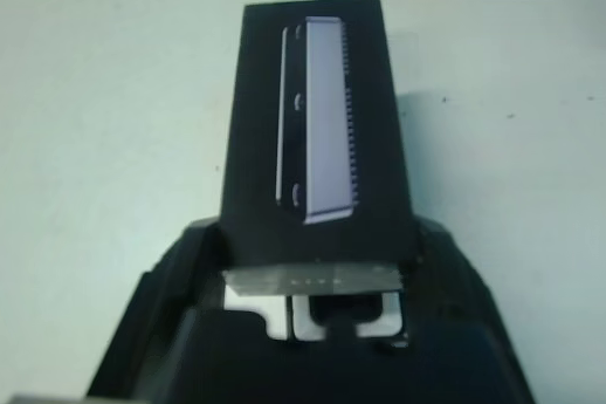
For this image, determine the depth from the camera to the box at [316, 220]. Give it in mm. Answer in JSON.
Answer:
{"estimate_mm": 98}
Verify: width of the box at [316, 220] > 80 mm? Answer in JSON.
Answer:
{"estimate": false}
